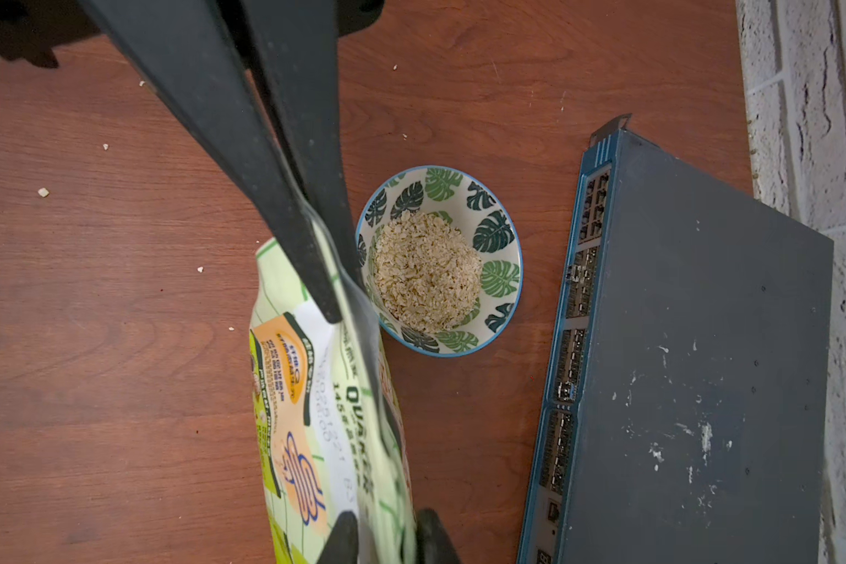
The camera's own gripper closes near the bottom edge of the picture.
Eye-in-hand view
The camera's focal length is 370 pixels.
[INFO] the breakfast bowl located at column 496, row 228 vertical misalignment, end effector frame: 0.9in up
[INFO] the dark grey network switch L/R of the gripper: Right
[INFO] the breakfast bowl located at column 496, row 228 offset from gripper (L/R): 3.0in to the right
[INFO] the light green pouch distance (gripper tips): 1.5in
